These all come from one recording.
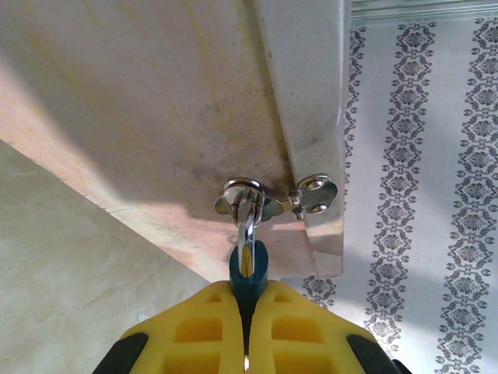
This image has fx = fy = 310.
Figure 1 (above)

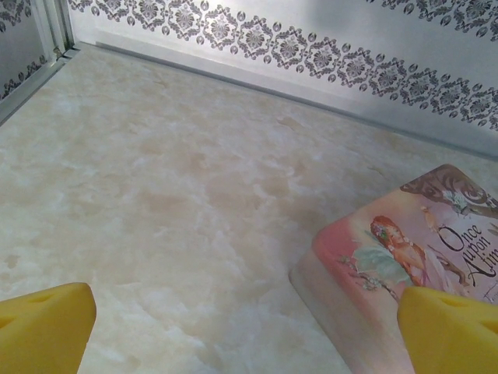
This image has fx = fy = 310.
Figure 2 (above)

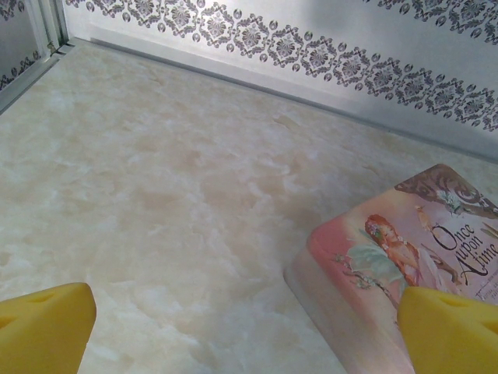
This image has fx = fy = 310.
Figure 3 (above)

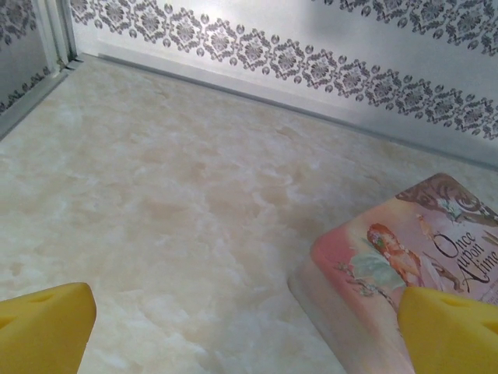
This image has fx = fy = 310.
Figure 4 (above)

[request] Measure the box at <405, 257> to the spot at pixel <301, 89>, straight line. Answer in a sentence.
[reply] In the real scene, the box at <405, 257> and the spot at pixel <301, 89> are separated by 0.373 m, point to point.
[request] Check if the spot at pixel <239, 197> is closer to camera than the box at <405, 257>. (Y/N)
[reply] N
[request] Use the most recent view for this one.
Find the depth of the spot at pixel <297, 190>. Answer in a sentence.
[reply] The distance from the camera to the spot at pixel <297, 190> comes out to 0.432 m.
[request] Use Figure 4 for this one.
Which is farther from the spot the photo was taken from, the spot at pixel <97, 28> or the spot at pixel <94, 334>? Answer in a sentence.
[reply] Of the spot at pixel <97, 28> and the spot at pixel <94, 334>, the more remote from the camera is the spot at pixel <97, 28>.
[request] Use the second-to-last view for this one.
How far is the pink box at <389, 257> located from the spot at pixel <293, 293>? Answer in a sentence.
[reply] A straight line from the pink box at <389, 257> to the spot at pixel <293, 293> would be 0.104 m long.
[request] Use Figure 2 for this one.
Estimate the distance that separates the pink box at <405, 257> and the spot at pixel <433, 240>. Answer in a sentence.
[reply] The estimated distance from the spot at pixel <433, 240> to the pink box at <405, 257> is 0.046 m.
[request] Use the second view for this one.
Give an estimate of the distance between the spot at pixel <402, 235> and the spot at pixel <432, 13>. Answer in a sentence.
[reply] The distance from the spot at pixel <402, 235> to the spot at pixel <432, 13> is 0.370 m.
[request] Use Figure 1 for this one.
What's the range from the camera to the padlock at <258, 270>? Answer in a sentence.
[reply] The padlock at <258, 270> sits 0.083 m from the camera.
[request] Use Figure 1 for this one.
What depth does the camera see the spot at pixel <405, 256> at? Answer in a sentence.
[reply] The distance between the lens and the spot at pixel <405, 256> is 0.607 m.
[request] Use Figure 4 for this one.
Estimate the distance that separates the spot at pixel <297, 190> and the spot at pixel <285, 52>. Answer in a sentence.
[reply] The distance separating the spot at pixel <297, 190> and the spot at pixel <285, 52> is roughly 0.250 m.
